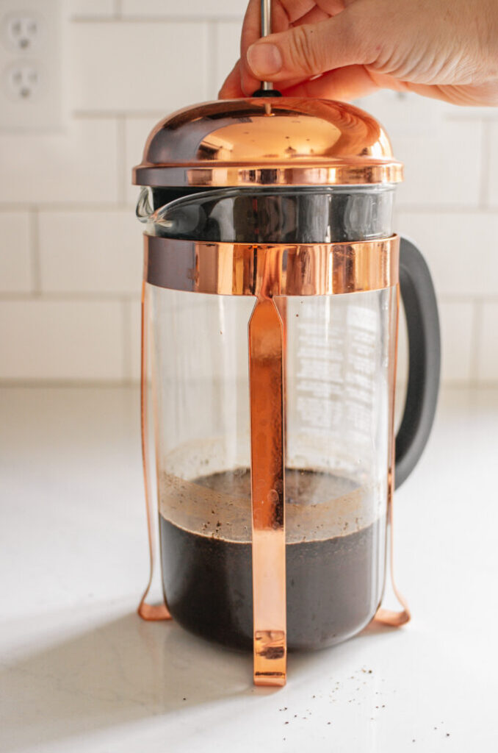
How long does the copper dome lid at pixel [269, 146] measure from end to end?
A. 9 cm
B. 18 cm
C. 33 cm
A. 9 cm
The copper plunger frame at pixel [268, 387]: how wide?
A. 5 cm
B. 10 cm
B. 10 cm
Which one's longer overall, the copper plunger frame at pixel [268, 387] or the black plastic handle at pixel [417, 357]?
A. the black plastic handle
B. the copper plunger frame
B. the copper plunger frame
Compute the real length of the copper band around carafe at pixel [272, 267].
A. 10 cm
B. 6 cm
A. 10 cm
Please tell me the depth of the copper plunger frame at pixel [268, 387] as seen from the camera.
A. 99 cm
B. 48 cm
C. 23 cm
B. 48 cm
How long do you think the coffee foam layer at pixel [303, 504] is?
A. 27 cm
B. 10 cm
C. 16 cm
B. 10 cm
If you measured the french press at pixel [278, 370] with a tape, what would you get along its longest side?
A. 7 cm
B. 13 cm
C. 3 cm
D. 25 cm
D. 25 cm
